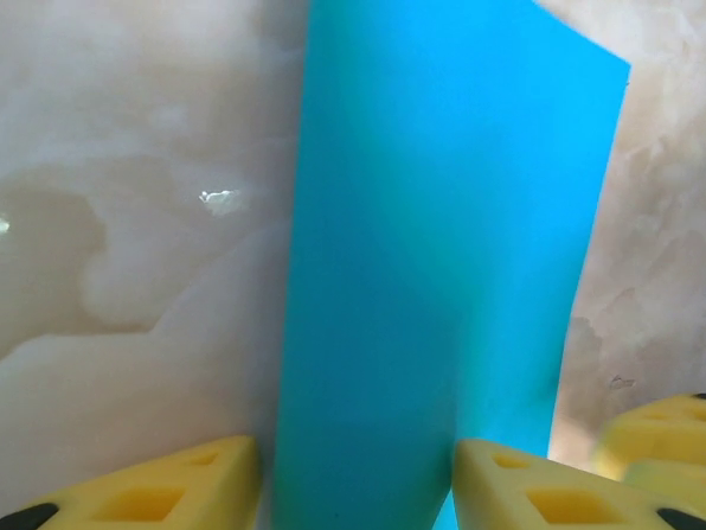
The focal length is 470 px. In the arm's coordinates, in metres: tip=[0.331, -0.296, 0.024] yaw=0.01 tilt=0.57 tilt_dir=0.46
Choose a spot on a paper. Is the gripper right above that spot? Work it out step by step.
Paper: at (431, 297)
Where the gripper would land: (356, 458)
Error right in the picture ≈ 0.018 m
Error up in the picture ≈ 0.031 m
Picture right, in the arm's axes = (cos(yaw), sin(yaw)) = (cos(0.01), sin(0.01)) = (1.000, 0.010)
Picture up, in the arm's axes = (-sin(yaw), cos(yaw)) = (-0.010, 1.000)
Move = error right · picture right + error up · picture up = 0.018 · (1.000, 0.010) + 0.031 · (-0.010, 1.000) = (0.018, 0.031) m
New position = tip + move = (0.331, -0.296) + (0.018, 0.031) = (0.349, -0.265) m
Length of the move = √(0.018² + 0.031²) = 0.036 m
Lined up (within 0.02 m)? 0.036 ≥ 0.02, so no
